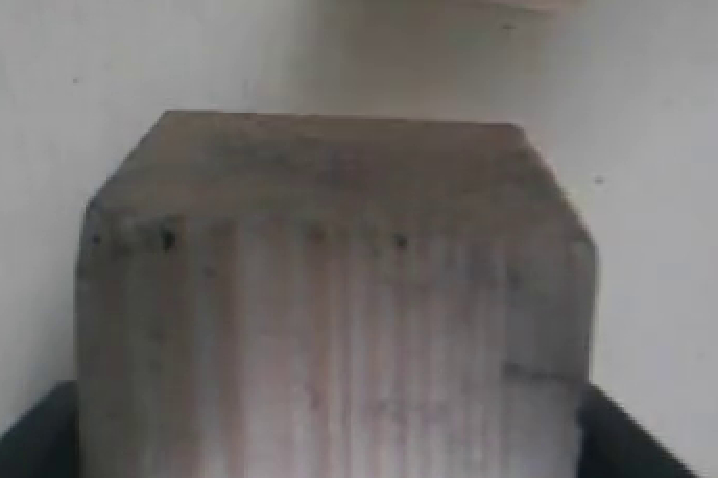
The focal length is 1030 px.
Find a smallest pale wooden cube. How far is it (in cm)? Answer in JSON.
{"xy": [334, 312], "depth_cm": 9.0}
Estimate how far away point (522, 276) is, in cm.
9.0
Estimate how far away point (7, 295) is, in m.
0.19
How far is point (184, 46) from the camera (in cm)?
18.7
